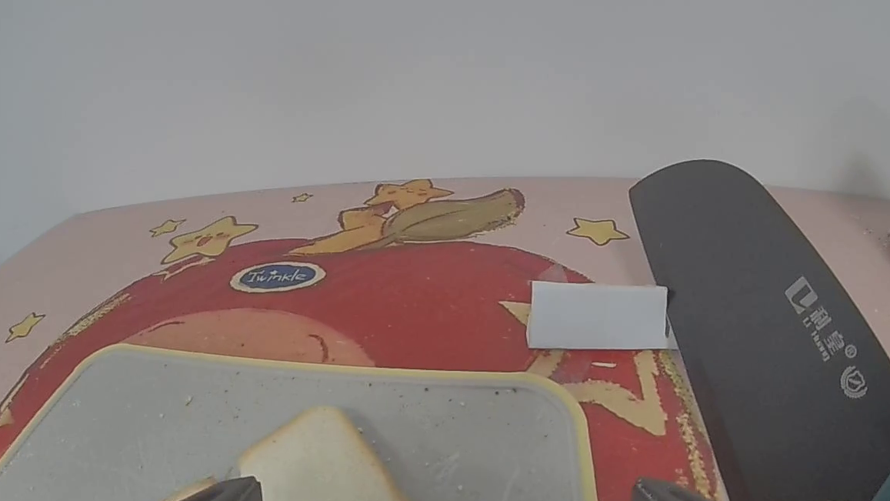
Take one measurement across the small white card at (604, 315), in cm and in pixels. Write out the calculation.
Physical size ≈ 2.8 cm
Opposite edges: (602, 349), (607, 285)
Size in the image = √((607 − 602)² + (349 − 285)²) = 64 px
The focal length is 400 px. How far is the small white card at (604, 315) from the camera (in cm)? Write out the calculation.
Depth = focal length × physical size / size in the image = 400 × 2.8 / 64 = 17.5 cm
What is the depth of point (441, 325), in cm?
19.4
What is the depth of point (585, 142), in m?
0.34
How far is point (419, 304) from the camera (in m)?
0.21
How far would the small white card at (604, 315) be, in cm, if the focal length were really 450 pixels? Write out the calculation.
Depth = focal length × physical size / size in the image = 450 × 2.8 / 64 = 19.7 cm
